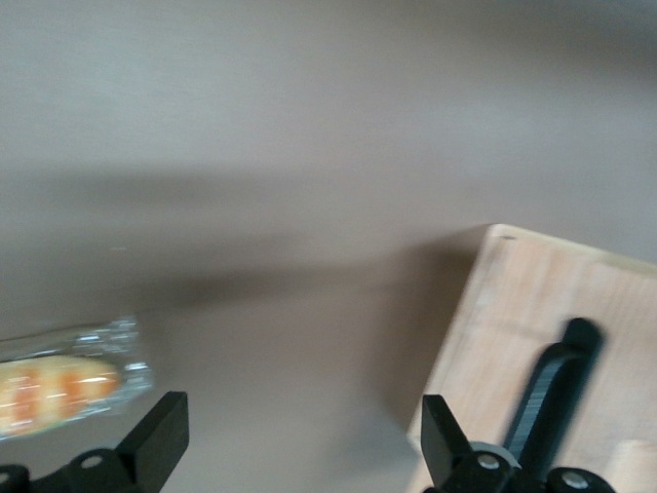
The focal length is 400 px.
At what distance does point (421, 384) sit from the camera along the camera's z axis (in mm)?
602

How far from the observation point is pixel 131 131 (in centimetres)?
35.8

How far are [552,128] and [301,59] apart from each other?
380 millimetres

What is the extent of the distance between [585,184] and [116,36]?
654 millimetres

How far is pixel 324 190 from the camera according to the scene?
0.455 m

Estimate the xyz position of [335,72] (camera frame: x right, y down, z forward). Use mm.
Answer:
(4, -192, 425)

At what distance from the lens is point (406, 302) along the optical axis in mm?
548

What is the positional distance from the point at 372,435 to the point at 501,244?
332 mm

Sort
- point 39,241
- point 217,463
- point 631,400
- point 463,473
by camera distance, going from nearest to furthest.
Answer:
point 463,473 → point 39,241 → point 631,400 → point 217,463

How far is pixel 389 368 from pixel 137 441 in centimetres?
48.8

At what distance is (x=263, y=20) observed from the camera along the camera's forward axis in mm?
381

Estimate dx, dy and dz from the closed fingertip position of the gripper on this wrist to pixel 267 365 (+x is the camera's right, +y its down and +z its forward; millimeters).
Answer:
(-65, 84, 316)

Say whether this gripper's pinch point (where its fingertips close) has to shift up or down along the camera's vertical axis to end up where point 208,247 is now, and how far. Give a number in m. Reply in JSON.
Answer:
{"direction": "up", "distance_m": 0.058}

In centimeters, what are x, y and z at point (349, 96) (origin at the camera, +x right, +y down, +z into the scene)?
(2.0, -17.2, 43.8)

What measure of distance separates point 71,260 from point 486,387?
47.5 centimetres

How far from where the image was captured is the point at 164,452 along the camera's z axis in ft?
0.415

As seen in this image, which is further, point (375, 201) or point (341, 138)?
point (375, 201)

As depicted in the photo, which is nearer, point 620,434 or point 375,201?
point 620,434

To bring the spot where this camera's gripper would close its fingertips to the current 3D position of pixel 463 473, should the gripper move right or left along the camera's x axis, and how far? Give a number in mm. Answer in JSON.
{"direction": "right", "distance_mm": 45}

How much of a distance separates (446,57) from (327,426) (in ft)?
1.640

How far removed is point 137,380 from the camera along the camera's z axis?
1.355 feet

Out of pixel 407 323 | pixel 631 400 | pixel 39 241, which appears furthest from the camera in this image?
pixel 407 323

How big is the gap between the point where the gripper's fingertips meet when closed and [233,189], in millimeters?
287

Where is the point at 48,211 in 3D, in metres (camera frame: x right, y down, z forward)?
(-0.247, -0.036, 0.345)

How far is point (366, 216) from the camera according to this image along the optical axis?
487 mm

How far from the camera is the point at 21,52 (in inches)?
12.27

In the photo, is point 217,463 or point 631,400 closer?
point 631,400
